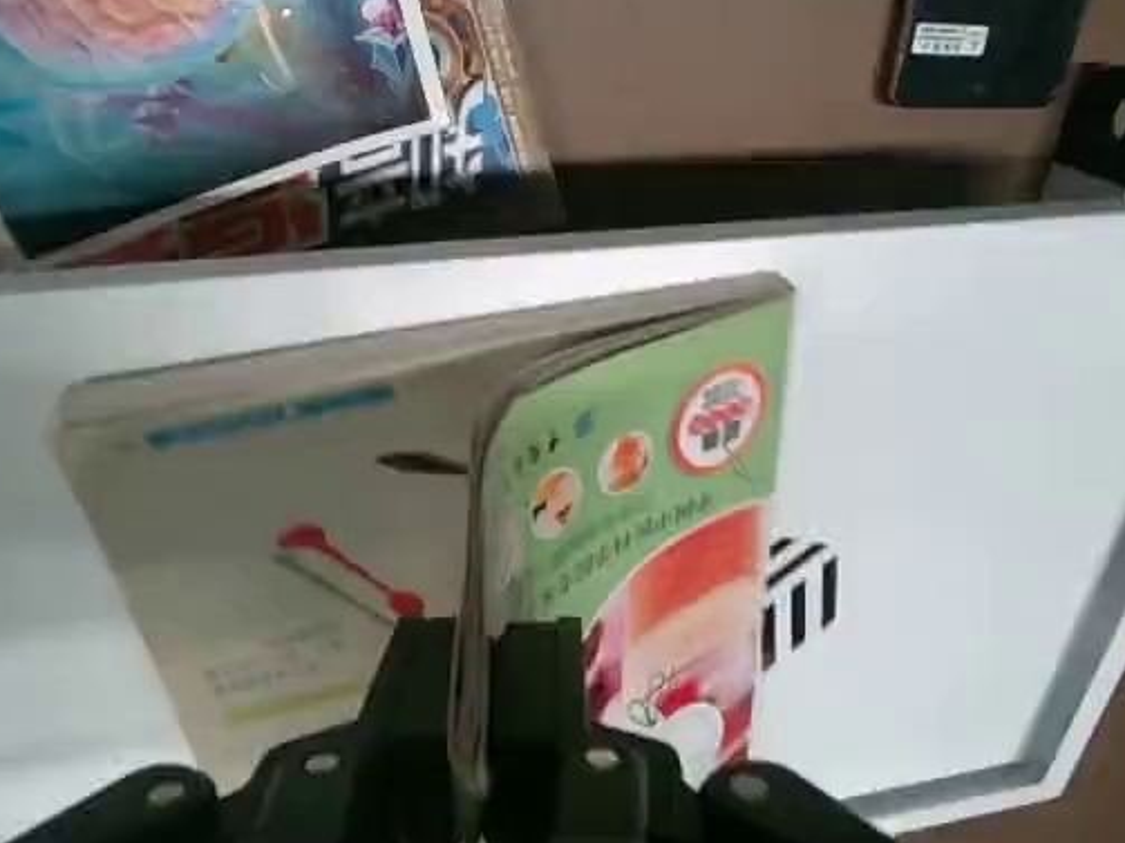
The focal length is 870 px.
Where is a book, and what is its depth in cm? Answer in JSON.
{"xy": [291, 484], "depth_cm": 19.8}
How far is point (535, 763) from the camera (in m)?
0.109
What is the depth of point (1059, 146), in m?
0.354
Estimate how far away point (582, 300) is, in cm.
20.1
